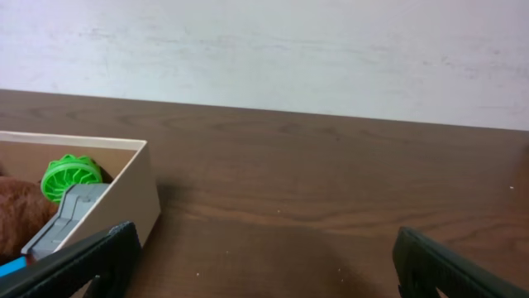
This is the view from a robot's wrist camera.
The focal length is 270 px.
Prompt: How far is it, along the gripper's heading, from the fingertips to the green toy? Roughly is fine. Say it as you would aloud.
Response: Sixteen centimetres

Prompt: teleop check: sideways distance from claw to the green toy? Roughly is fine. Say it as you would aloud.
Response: Left: nineteen centimetres

